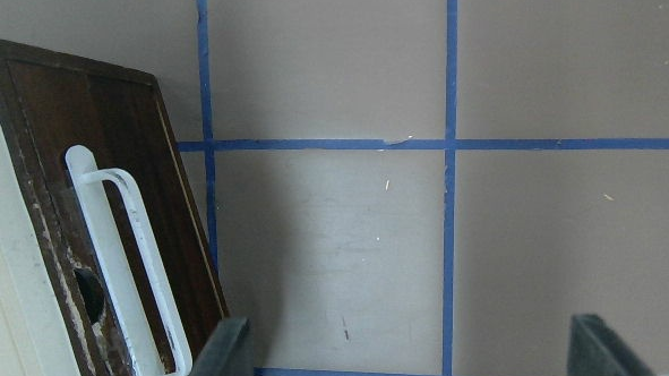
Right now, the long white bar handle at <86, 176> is 30 cm from the gripper tips.
